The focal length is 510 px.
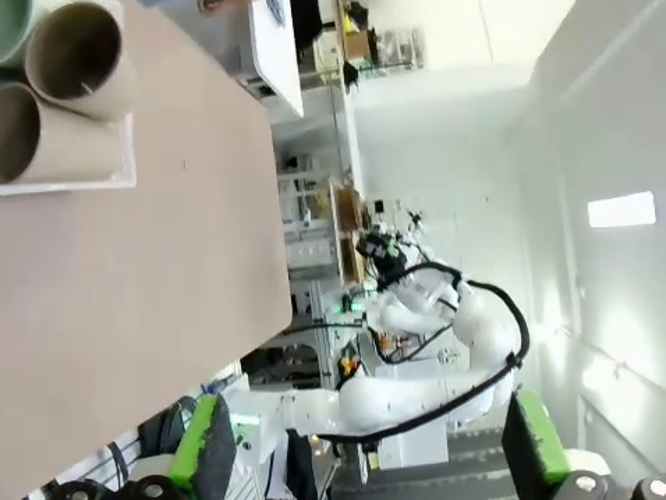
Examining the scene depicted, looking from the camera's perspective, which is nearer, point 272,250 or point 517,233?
point 272,250

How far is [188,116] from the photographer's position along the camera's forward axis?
2.765 ft

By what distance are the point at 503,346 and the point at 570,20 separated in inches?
103.65

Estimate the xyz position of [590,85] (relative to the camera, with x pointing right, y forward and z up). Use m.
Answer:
(1.587, 2.745, 1.026)

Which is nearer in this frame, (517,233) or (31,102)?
(31,102)

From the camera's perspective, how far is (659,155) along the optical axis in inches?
81.85

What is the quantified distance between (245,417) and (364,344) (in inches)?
65.43

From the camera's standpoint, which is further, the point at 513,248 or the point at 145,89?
the point at 513,248

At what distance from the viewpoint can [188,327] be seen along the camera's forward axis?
2.484 feet

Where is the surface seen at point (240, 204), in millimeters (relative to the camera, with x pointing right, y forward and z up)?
(-196, 1051, 96)

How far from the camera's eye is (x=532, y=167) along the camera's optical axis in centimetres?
397.9

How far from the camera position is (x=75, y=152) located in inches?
15.76

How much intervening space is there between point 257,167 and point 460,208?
355.1cm

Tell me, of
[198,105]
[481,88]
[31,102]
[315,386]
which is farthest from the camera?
[481,88]

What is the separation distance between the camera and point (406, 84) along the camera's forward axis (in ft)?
12.894

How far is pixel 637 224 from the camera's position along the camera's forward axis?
2.391m

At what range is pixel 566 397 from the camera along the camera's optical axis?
11.839ft

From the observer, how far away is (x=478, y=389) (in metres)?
1.065

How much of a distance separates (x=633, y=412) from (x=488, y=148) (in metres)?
2.711

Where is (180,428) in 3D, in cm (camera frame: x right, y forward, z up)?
(-30.2, 92.2, -34.9)

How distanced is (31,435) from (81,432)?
0.079 metres

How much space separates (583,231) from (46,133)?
3.402 meters

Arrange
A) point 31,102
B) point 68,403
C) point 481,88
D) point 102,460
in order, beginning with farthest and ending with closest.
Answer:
point 481,88 > point 102,460 > point 68,403 > point 31,102
